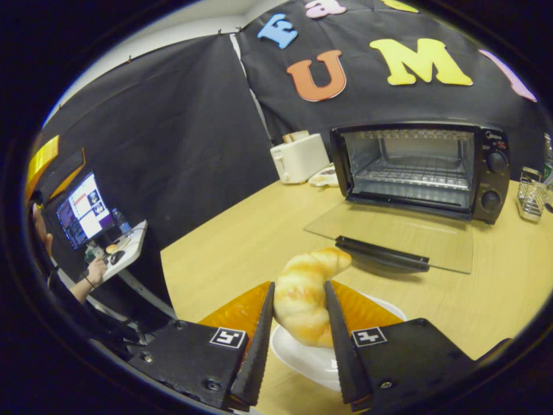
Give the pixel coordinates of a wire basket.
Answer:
[533,199]

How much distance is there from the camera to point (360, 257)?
226 mm

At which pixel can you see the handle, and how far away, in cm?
(383,253), 19.6 cm

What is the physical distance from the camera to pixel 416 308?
0.461 feet

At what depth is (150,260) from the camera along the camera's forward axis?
0.892 metres

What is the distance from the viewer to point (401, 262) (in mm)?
178

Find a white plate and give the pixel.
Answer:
(302, 354)

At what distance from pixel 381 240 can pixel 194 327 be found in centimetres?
30.3

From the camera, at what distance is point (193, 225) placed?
41.18 inches

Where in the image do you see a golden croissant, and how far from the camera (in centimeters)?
(302, 293), 10.8 centimeters

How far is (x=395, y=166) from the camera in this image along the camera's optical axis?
443mm

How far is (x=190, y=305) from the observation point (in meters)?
0.267

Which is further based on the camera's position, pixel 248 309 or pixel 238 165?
pixel 238 165

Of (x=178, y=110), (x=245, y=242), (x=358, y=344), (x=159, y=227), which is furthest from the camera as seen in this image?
(x=159, y=227)

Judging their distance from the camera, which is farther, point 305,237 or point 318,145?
point 318,145

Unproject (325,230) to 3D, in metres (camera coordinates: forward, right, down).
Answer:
(0.359, 0.097, 0.052)

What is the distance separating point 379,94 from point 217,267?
0.826 metres

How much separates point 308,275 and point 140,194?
109.6cm

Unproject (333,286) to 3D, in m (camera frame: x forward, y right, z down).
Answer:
(0.121, 0.041, 0.067)

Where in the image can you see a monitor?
(83, 207)

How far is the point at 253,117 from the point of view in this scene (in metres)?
0.972

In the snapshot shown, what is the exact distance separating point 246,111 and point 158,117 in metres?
0.549
